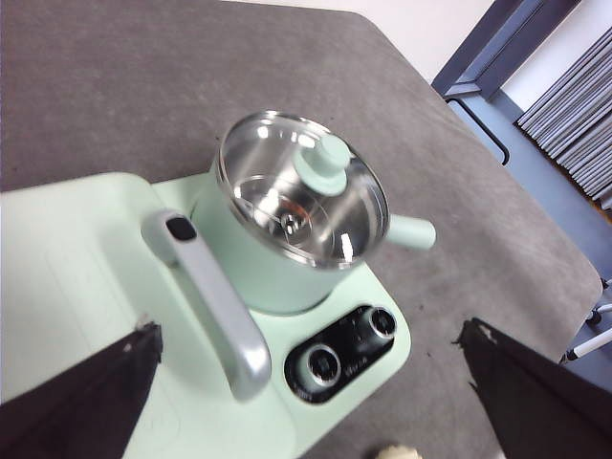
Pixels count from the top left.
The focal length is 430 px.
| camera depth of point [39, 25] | 0.526 m. |
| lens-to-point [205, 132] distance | 0.553 m. |
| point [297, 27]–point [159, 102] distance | 0.420 m. |
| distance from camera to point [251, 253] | 0.325 m. |
